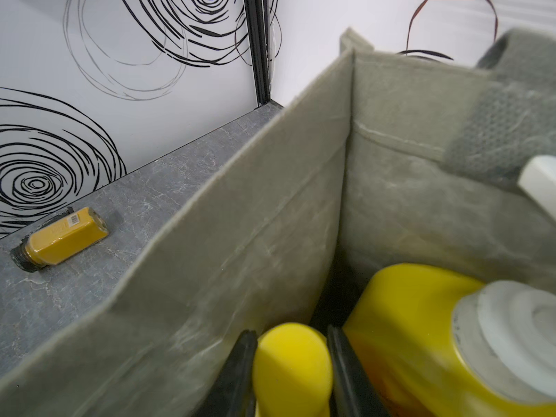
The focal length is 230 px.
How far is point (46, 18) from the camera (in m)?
0.354
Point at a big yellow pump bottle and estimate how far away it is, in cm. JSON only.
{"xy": [414, 343], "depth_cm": 10.7}
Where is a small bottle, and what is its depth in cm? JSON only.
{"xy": [292, 364], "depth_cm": 7.3}
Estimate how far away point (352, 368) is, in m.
0.070
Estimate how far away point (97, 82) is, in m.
0.433
